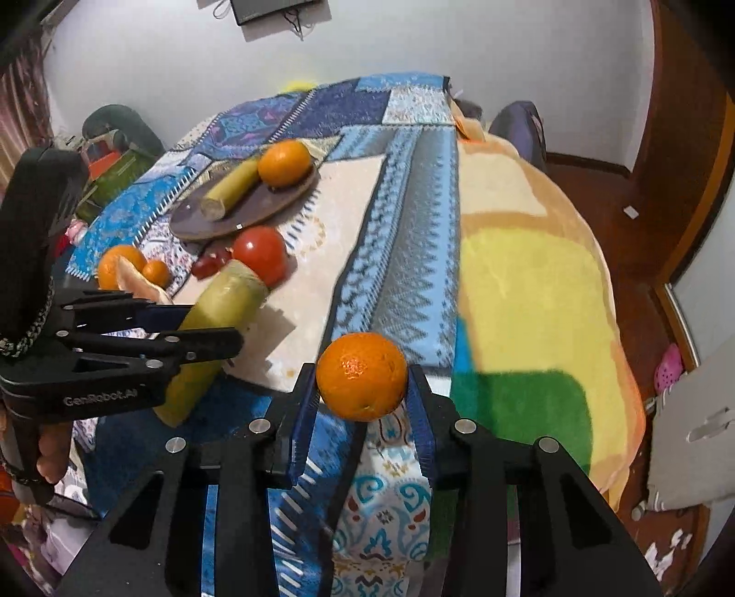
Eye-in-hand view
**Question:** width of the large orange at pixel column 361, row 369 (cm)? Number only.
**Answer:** 3.6

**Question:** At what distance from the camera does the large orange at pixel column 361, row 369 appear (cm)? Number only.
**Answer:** 10.5

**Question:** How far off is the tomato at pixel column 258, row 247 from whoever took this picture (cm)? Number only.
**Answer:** 20.4

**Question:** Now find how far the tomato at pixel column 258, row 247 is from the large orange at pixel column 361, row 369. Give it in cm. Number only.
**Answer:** 14.2

